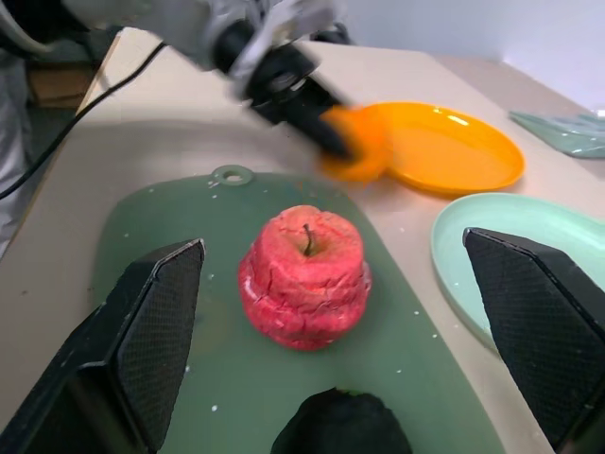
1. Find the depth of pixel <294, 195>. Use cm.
32.8 cm, roughly.
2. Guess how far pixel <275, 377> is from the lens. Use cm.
Depth: 20.6 cm.
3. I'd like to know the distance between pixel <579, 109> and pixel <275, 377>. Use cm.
Somewhere around 71.8 cm.
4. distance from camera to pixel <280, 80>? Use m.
I'd estimate 0.274 m.
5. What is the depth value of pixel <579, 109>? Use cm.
Approximately 64.1 cm.
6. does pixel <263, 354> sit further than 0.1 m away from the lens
Yes.
